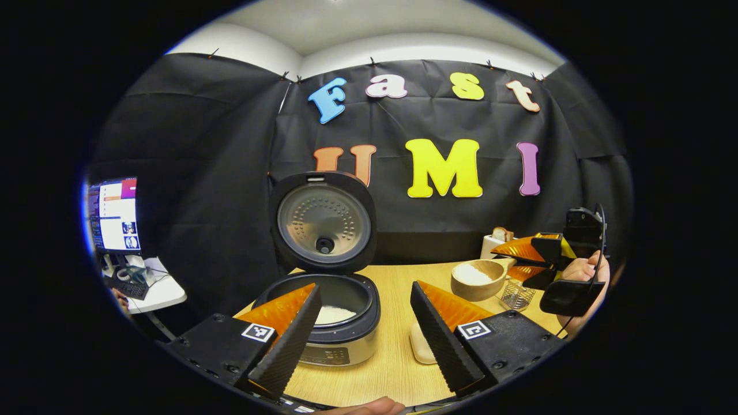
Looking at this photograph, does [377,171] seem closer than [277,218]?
No

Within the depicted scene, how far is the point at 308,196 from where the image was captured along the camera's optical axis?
329 millimetres

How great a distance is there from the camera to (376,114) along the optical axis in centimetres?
80.3

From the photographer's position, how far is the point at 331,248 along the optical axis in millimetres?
364

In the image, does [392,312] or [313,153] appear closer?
[392,312]

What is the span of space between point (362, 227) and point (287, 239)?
0.543ft

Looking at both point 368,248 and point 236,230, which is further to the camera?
point 236,230

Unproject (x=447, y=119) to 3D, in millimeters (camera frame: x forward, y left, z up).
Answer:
(698, -370, 478)

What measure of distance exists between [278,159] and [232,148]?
281 mm

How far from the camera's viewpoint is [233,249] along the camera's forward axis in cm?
72.3

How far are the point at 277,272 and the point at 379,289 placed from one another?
26.30 inches

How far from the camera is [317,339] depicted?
16.6 centimetres

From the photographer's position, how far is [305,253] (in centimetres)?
37.2

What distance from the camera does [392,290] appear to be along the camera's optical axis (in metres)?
0.56

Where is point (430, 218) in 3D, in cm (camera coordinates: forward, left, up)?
(75.9, -27.4, -4.3)

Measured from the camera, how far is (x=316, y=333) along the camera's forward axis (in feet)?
0.58

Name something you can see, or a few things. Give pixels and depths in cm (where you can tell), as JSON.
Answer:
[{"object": "small white side table", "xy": [158, 291]}, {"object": "toaster", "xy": [490, 243], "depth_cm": 59.9}, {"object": "black cloth wall", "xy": [189, 173]}]

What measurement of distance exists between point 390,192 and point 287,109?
879 mm
